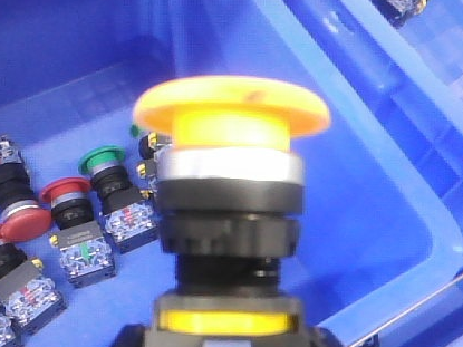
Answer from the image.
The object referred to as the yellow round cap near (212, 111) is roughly 37 mm long.
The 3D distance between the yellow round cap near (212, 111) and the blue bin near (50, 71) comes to 404 mm.
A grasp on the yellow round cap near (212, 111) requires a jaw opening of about 12 mm.
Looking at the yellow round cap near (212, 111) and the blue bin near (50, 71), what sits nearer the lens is the yellow round cap.
